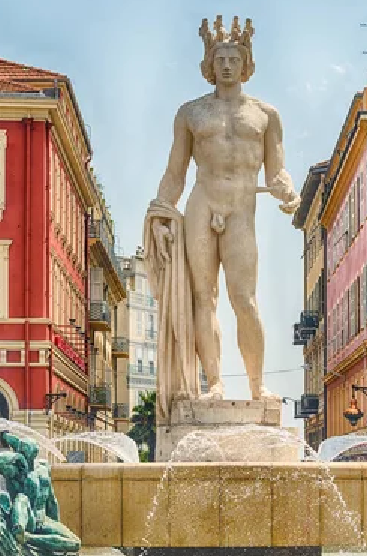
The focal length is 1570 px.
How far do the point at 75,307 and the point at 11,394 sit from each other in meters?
13.9

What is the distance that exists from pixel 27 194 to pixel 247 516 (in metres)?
34.2

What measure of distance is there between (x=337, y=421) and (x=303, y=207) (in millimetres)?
22008

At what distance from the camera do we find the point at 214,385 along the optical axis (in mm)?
13218

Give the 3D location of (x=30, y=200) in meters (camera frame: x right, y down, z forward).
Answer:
(-4.36, -2.23, 44.91)

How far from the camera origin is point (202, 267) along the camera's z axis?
13189 millimetres

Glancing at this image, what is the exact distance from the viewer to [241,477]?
1132cm

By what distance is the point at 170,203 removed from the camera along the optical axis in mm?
13537

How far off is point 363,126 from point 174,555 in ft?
114

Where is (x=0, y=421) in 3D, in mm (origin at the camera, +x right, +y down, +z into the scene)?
(-1817, 1430, 15619)

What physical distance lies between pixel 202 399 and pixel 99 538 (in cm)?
172

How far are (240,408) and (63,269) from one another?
127ft

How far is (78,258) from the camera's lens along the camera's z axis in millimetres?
58957

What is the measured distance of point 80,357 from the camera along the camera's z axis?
2205 inches

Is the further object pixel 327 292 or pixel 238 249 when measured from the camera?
pixel 327 292

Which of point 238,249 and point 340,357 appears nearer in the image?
point 238,249

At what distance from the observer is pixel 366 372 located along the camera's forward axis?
47092mm

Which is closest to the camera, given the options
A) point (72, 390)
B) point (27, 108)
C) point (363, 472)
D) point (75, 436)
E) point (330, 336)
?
point (363, 472)

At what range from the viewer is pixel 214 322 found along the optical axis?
13.3m

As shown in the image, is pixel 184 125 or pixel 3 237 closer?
pixel 184 125

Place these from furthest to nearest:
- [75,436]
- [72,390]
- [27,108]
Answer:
[72,390], [27,108], [75,436]

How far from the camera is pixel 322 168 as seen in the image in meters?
69.6

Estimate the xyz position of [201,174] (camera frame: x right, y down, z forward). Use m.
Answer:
(0.15, -0.88, 13.29)
